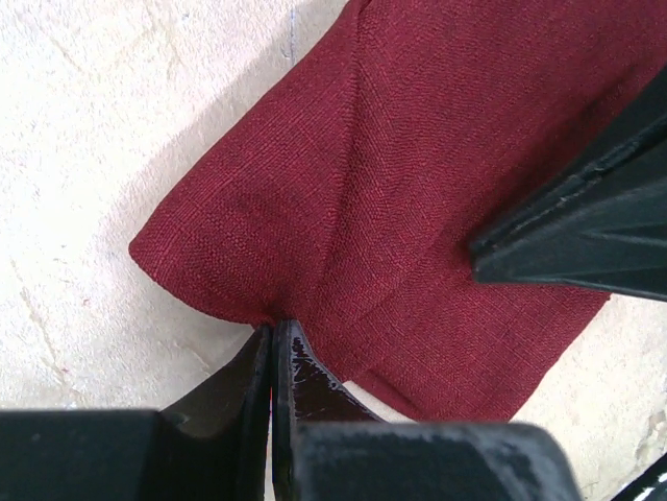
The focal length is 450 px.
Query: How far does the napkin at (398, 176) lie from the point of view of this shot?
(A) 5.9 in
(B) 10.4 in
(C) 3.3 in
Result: (A) 5.9 in
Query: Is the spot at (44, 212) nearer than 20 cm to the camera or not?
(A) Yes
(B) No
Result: (A) Yes
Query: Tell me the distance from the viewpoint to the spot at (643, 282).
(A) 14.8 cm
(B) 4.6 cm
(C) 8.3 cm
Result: (A) 14.8 cm
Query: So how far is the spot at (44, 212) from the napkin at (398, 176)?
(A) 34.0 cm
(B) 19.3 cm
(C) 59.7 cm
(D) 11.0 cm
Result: (D) 11.0 cm
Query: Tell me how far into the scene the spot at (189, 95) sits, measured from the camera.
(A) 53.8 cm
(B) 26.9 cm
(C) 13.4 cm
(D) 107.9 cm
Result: (C) 13.4 cm
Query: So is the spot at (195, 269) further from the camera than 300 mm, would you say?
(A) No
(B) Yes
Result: (A) No
